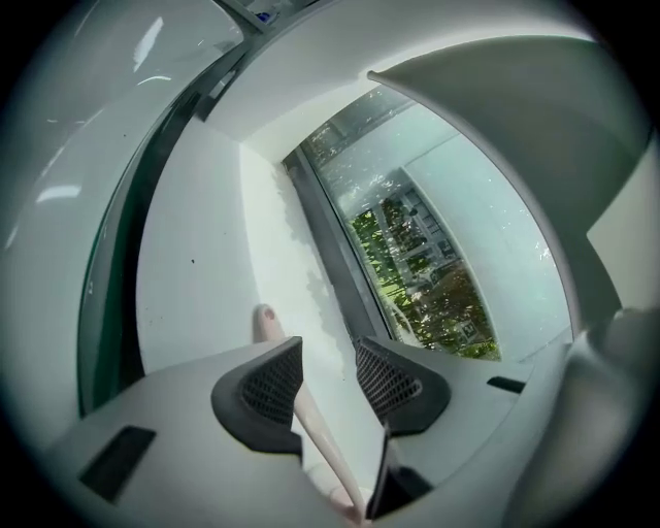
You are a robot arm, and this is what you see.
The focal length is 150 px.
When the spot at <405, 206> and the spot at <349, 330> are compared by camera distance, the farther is the spot at <405, 206>.
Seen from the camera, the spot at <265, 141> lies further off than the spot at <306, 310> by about 8.0 centimeters.
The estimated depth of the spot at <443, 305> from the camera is 42.7 centimeters.
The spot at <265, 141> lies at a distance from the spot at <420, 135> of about 57.0 centimeters.
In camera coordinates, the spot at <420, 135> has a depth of 46.0 centimeters.
